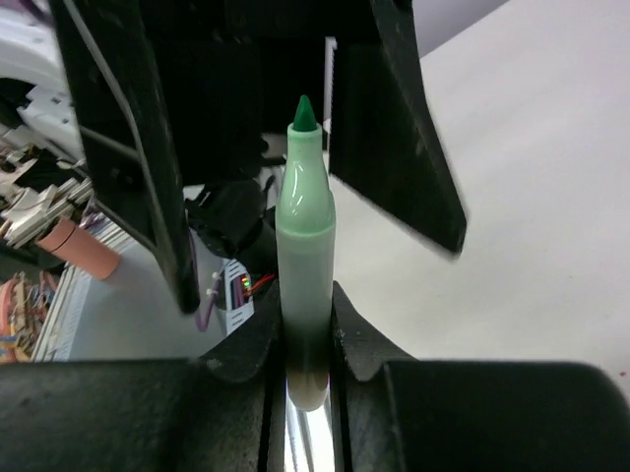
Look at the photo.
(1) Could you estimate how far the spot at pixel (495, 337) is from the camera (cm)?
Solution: It's roughly 32.5 cm from the lens.
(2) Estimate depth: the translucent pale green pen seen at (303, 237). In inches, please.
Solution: Maybe 3.4 in.
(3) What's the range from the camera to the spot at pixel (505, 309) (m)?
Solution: Around 0.334 m.
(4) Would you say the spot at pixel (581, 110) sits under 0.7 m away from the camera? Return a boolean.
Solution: true
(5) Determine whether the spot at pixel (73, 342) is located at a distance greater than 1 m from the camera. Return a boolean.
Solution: false
